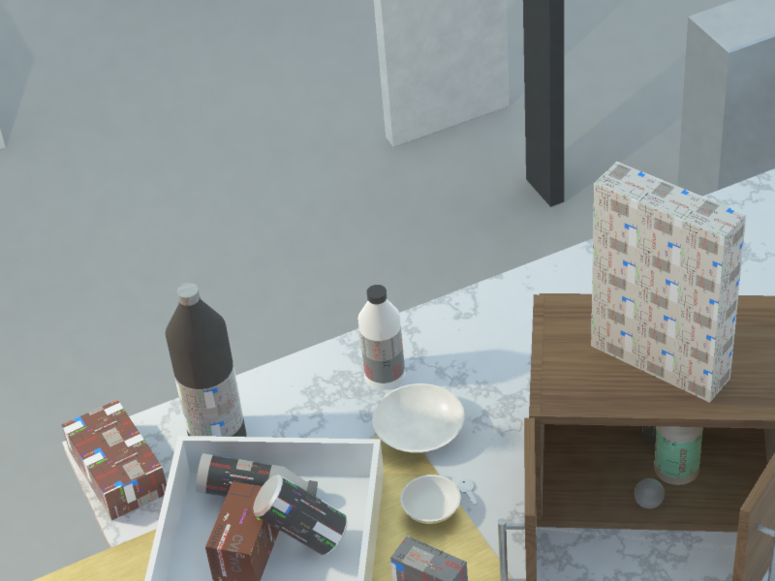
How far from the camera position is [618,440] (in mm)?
2515

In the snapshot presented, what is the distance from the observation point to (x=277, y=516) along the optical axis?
2343mm

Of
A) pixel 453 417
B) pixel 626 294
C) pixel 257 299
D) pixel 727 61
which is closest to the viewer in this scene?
pixel 626 294

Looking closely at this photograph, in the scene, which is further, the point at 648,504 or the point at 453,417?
the point at 453,417

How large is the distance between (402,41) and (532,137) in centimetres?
41.8

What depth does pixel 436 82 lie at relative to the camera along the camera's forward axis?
448.0 centimetres

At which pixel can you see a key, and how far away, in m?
[467, 489], 2.482 m

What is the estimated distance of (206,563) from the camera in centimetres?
241.6

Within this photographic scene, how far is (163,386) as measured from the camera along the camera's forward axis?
12.998 ft

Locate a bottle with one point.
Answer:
(381,341)

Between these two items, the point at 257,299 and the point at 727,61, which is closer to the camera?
the point at 727,61

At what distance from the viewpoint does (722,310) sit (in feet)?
7.078

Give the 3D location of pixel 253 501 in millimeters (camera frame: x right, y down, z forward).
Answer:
(-189, 297, 2393)

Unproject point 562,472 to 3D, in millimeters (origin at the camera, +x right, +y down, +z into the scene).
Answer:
(256, 265, 2478)

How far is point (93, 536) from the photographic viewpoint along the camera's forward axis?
11.968 ft

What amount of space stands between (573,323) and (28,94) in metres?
2.843

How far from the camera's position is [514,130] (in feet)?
15.005

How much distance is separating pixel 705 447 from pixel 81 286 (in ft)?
7.052

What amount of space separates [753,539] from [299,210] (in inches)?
93.30
